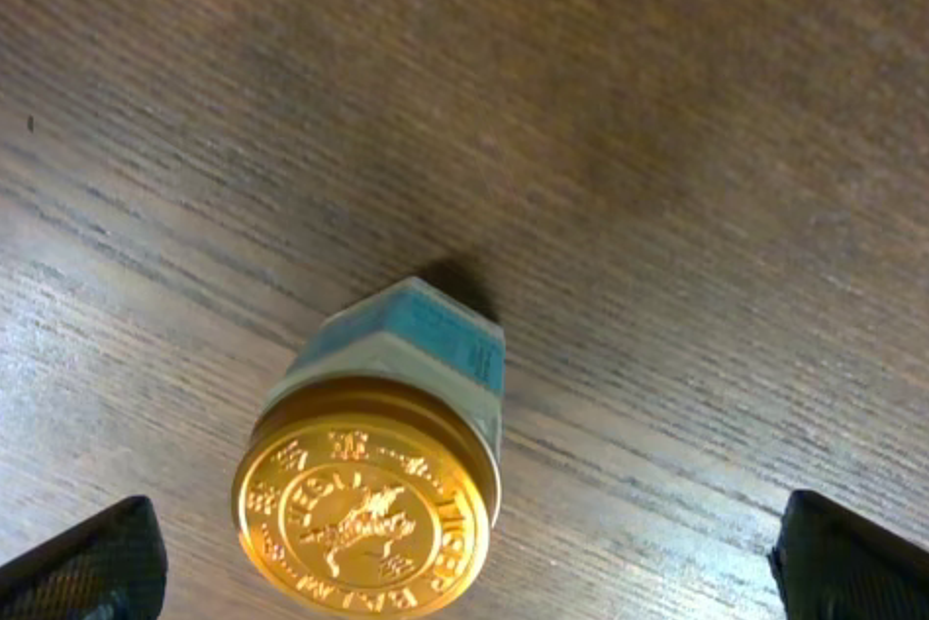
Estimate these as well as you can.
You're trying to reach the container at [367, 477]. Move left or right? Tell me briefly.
Left, no doubt.
